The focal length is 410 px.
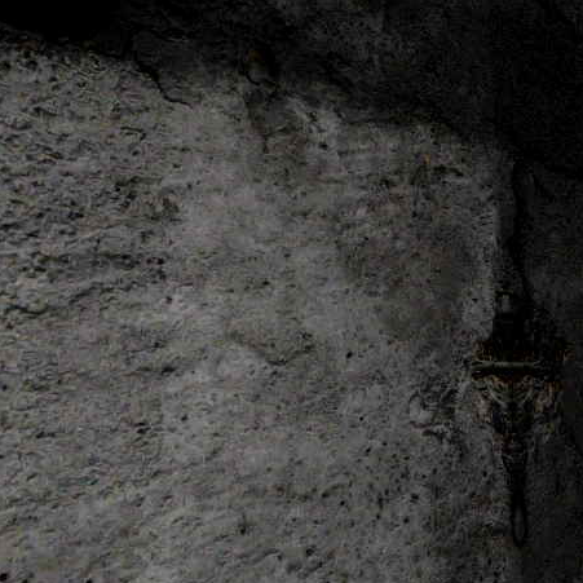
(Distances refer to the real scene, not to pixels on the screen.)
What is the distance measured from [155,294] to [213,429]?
51cm

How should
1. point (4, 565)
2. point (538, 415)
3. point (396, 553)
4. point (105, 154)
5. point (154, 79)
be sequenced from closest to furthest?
point (4, 565) → point (105, 154) → point (154, 79) → point (396, 553) → point (538, 415)

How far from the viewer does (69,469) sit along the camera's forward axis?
1.20 m

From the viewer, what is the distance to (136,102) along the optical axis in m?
1.45

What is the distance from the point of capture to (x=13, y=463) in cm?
113

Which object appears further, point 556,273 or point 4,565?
point 556,273

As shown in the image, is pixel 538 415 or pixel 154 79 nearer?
pixel 154 79

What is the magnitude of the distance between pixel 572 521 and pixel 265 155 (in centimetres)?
253

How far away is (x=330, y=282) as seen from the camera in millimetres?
1732

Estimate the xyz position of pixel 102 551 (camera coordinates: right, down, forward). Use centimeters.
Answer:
(-56, 77, 121)

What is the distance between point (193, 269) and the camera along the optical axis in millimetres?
1459

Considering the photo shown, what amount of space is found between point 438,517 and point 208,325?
53.3 inches

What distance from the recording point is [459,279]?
6.94 ft

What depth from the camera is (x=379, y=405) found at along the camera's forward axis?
1766mm

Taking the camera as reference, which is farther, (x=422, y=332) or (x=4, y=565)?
(x=422, y=332)

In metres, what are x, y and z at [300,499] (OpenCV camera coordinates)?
(0.03, 0.78, 1.53)

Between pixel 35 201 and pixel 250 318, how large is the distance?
2.57 ft

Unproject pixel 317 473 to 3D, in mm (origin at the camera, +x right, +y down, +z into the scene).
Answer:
(98, 700, 1580)

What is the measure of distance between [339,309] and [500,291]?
42.3 inches

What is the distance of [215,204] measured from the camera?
1.53 m

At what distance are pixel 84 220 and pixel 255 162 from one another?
2.21 feet

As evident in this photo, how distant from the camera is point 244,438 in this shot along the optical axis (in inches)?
57.6

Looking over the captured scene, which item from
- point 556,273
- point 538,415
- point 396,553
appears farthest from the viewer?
point 556,273
